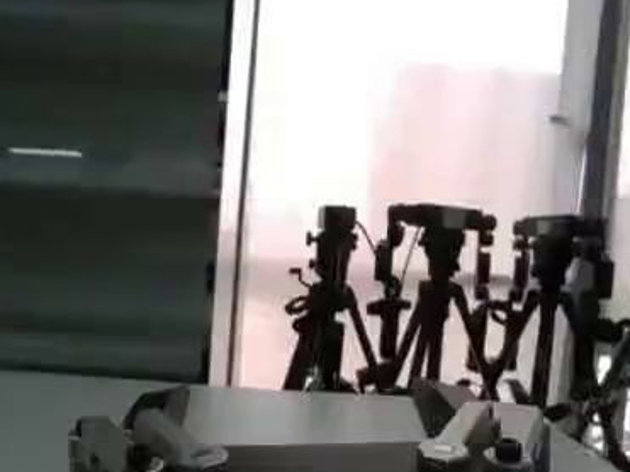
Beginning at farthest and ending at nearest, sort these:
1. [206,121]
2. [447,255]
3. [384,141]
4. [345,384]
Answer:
[384,141] > [206,121] > [447,255] > [345,384]

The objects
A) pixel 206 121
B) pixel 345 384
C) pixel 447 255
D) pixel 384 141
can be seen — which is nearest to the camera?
pixel 345 384

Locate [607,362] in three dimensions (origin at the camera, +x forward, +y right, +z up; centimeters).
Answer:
(130.6, 67.5, -29.4)

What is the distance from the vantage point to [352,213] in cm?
117.7

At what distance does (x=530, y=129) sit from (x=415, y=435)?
141.7cm

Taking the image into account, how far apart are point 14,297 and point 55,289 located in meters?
0.110

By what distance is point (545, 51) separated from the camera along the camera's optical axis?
69.20 inches

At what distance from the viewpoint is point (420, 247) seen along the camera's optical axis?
136.4 cm

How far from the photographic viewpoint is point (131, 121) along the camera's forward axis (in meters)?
1.505

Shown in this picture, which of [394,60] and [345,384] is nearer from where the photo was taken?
[345,384]

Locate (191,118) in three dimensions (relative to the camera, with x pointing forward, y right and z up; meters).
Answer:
(1.518, -0.333, 0.313)

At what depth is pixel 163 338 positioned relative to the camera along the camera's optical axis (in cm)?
124.4

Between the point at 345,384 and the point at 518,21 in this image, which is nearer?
the point at 345,384

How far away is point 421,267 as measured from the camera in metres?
1.414

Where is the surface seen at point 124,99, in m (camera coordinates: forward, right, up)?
(1.506, -0.508, 0.362)

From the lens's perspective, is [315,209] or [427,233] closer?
[427,233]

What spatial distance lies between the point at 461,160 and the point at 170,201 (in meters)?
0.863

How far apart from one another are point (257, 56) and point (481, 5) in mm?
689

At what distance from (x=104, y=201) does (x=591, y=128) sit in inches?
56.81

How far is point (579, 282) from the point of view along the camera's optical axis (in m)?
1.222

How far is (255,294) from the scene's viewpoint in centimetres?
157.8

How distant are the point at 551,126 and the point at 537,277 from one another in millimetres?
617

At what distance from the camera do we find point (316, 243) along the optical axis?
1.261 metres
